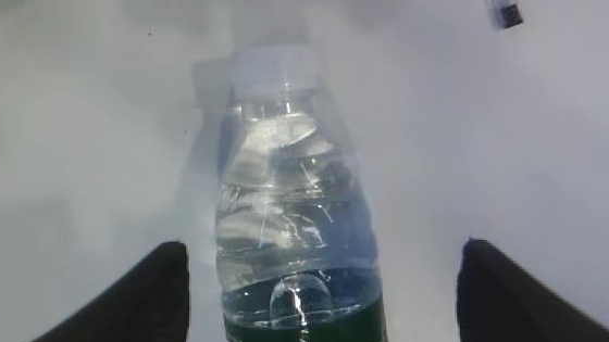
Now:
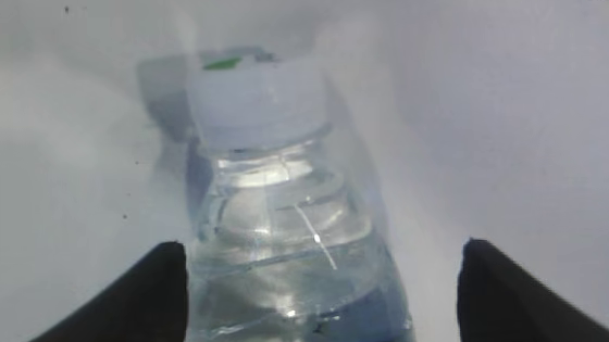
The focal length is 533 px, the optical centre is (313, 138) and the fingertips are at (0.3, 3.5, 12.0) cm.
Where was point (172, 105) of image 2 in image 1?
[213, 93]
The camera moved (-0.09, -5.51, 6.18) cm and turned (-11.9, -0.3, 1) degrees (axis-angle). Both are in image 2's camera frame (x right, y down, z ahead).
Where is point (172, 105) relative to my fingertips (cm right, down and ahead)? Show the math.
Same point in image 1: (213, 93)
Lens distortion: small
Corrected for the turn = (213, 93) rotated by (11.9, 0.3, -1) degrees = (210, -20)
Shift in y = -20 - 105 = -125 px
Pixels from centre = -20 - 138 = -158 px
Depth = (focal length * move down - pixels from centre * move ahead) / shift = (533 * (-5.51) - (-158) * 6.18) / (-125) = (-2936.83 - (-976.44)) / (-125) = -1960.39 / (-125) = 15.7 cm
Right of the camera = (x - centre x) * depth / focal length = (172 - 313) * 15.7 / 533 = -4.2 cm
Down from the camera = (y - centre y) * depth / focal length = (105 - 138) * 15.7 / 533 = -1.0 cm
From the fingertips = (right, down, depth) - fingertips = (-4.2, -1.0, 15.7) - (0.3, 3.5, 12.0) = (-4.5, -4.5, 3.7) cm
Would the fingertips close on that exact spot? no
